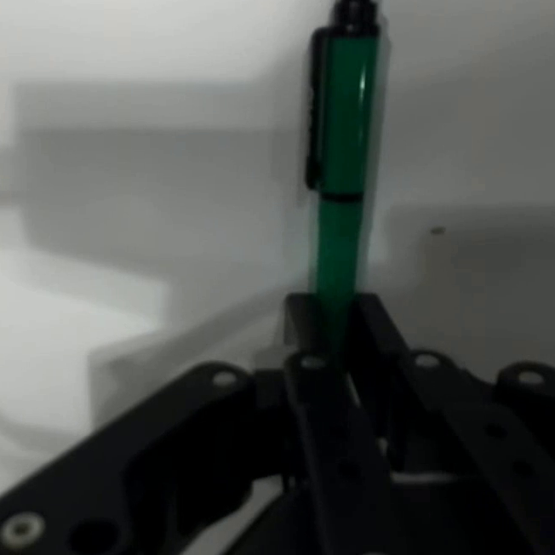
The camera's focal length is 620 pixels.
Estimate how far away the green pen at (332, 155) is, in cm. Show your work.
Actual size ≈ 1.4 cm
Edge pixels: (308, 154), (369, 158)
Size in the image = √((369 − 308)² + (158 − 154)²) = 61 px
Distance = focal length × actual size / size in the image = 620 × 1.4 / 61 = 14.2 cm
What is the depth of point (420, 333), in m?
0.174
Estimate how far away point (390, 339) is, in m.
0.142
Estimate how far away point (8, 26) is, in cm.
14.5
